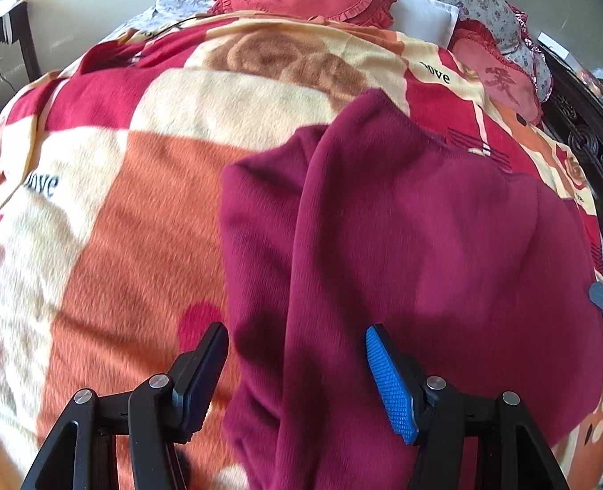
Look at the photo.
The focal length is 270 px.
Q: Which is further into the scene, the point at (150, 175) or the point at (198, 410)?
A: the point at (150, 175)
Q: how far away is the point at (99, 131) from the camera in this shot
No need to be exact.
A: 0.16 meters
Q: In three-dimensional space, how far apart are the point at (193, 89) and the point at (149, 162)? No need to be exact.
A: 0.06 meters
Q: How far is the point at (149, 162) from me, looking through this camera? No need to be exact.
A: 0.16 meters
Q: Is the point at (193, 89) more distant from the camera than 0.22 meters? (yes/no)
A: no
